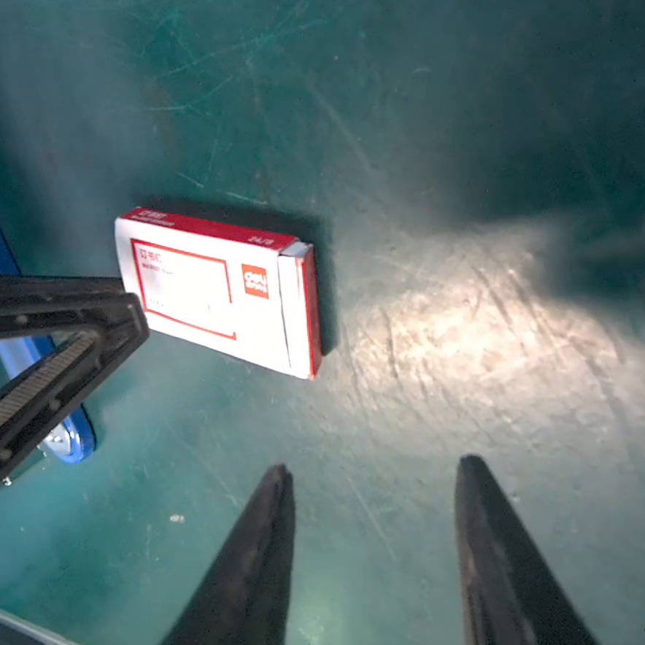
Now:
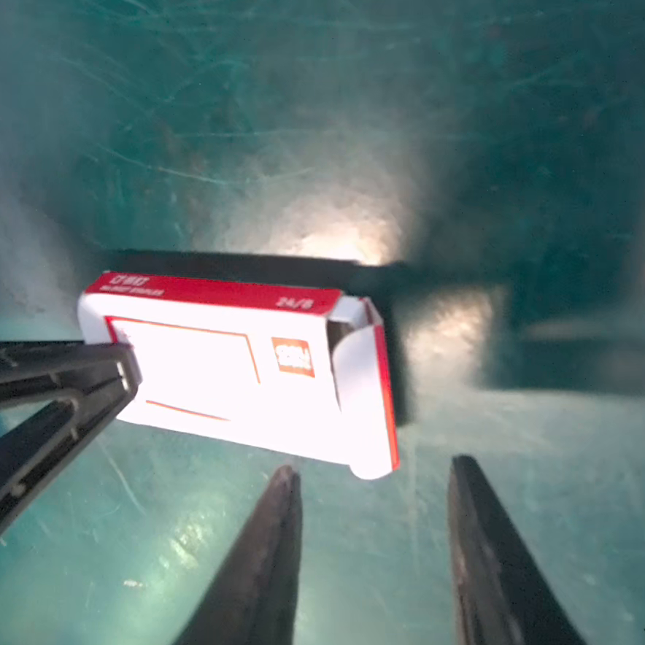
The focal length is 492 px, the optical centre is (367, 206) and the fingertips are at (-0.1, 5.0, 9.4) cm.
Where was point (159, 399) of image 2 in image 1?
[162, 311]
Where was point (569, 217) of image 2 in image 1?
[387, 65]
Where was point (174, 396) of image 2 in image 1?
[172, 309]
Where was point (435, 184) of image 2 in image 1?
[299, 67]
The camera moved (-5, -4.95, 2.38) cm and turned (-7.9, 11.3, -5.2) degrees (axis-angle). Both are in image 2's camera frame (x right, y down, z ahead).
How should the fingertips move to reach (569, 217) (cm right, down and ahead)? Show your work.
Same point in image 1: (387, 65)
Lens distortion: small
With the camera's turn undone = (387, 65) rotated by (7.9, -11.3, 5.2) degrees = (305, -16)
Disparity in x = 305 - 569 = -264 px
Pixels from centre = 305 - 367 = -62 px
Depth = (focal length * move right - pixels from centre * move ahead) / disparity = (492 * (-5) - (-62) * 2.38) / (-264) = (-2460 - (-147.56)) / (-264) = -2312.44 / (-264) = 8.8 cm
Right of the camera = (x - centre x) * depth / focal length = (569 - 367) * 8.8 / 492 = 3.6 cm
Down from the camera = (y - centre y) * depth / focal length = (217 - 206) * 8.8 / 492 = 0.2 cm
From the fingertips = (right, down, depth) - fingertips = (3.6, 0.2, 8.8) - (-0.1, 5.0, 9.4) = (3.7, -4.8, -0.6) cm
If I closed now, would that point be between the fingertips? no
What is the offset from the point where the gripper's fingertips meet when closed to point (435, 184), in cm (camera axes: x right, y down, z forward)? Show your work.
Same point in image 1: (299, 67)
Lens distortion: small
With the camera's turn undone = (299, 67) rotated by (7.9, -11.3, 5.2) degrees = (207, -30)
Disparity in x = 207 - 435 = -228 px
Pixels from centre = 207 - 367 = -160 px
Depth = (focal length * move right - pixels from centre * move ahead) / disparity = (492 * (-5) - (-160) * 2.38) / (-228) = (-2460 - (-380.8)) / (-228) = -2079.2 / (-228) = 9.1 cm
Right of the camera = (x - centre x) * depth / focal length = (435 - 367) * 9.1 / 492 = 1.3 cm
Down from the camera = (y - centre y) * depth / focal length = (184 - 206) * 9.1 / 492 = -0.4 cm
From the fingertips = (right, down, depth) - fingertips = (1.3, -0.4, 9.1) - (-0.1, 5.0, 9.4) = (1.4, -5.4, -0.3) cm
If I closed now, would that point be between the fingertips? no
